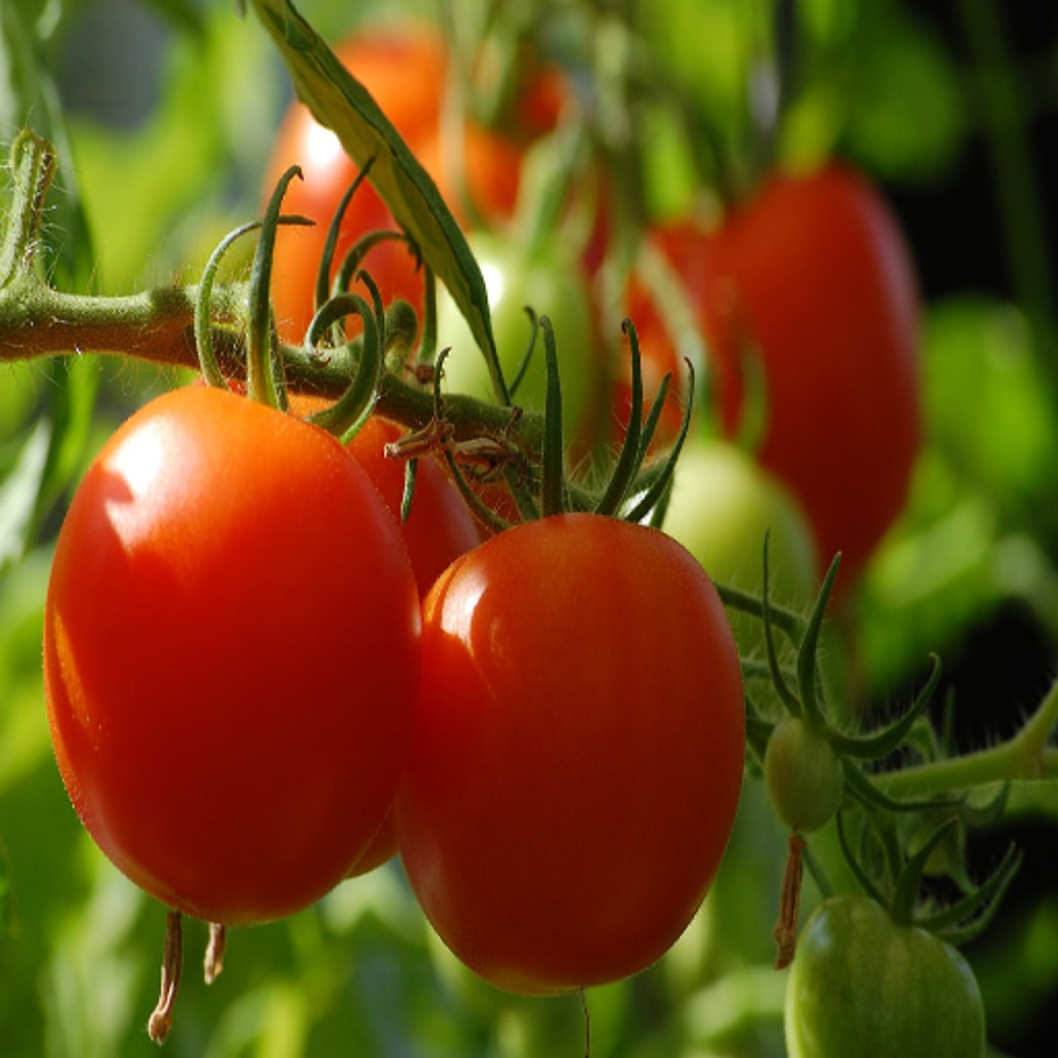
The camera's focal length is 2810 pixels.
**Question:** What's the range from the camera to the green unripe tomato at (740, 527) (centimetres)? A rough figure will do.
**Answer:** About 45 cm

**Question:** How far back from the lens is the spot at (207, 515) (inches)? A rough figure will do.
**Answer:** About 11 in

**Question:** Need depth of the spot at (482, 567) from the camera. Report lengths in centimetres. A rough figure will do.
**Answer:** About 30 cm

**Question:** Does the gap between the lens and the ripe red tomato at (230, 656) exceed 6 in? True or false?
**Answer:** True

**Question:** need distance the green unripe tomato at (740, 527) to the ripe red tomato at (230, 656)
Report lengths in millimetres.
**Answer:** About 174 mm

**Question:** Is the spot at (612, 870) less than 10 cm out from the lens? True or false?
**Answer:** False

